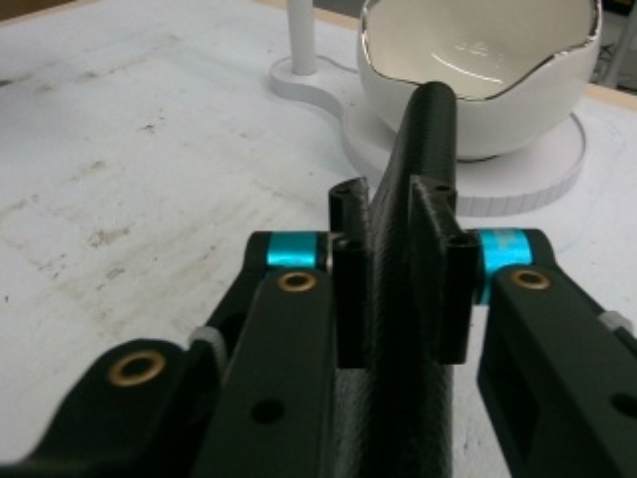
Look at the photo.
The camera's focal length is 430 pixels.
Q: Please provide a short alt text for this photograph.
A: A robotic gripper is positioned over a worn white tabletop, facing a white bowl with a wavy rim.
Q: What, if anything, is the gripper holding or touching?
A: A long, dark, textured object, possibly a handle.
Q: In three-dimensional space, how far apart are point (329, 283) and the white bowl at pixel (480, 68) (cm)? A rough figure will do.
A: 27 centimetres
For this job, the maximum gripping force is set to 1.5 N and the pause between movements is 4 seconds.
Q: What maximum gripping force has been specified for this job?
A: 1.5 N
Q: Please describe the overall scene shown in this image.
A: A black gripper with bright blue accents extends into view, with a long, dark, textured object between its fingers. Beyond it, a glossy white bowl with a dark-edged, wavy rim rests on a white base with an upright post. The white work surface beneath is marked with scuffs and stains.
